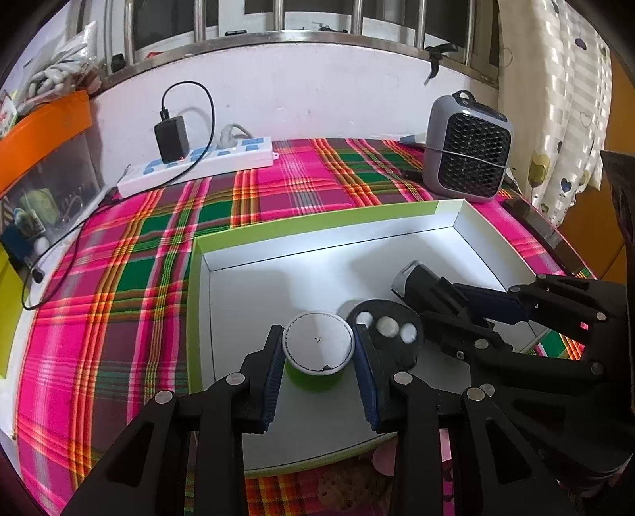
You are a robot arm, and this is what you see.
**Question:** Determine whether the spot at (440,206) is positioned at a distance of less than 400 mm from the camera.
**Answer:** yep

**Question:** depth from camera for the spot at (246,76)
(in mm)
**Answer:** 307 mm

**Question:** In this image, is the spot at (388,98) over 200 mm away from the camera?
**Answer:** yep

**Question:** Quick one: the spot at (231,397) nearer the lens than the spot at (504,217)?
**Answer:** yep

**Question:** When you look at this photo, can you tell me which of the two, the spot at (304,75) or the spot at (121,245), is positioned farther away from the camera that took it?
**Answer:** the spot at (304,75)

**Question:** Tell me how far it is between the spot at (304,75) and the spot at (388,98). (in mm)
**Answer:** 168 mm

